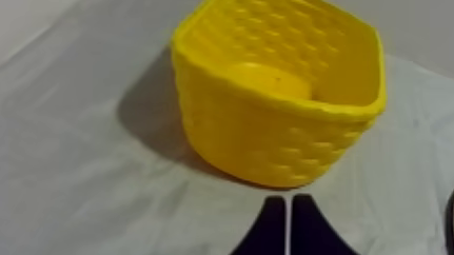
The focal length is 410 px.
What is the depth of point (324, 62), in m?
0.515
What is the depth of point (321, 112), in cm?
30.5
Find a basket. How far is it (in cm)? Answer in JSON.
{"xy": [279, 57], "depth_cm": 52.8}
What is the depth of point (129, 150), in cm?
36.8
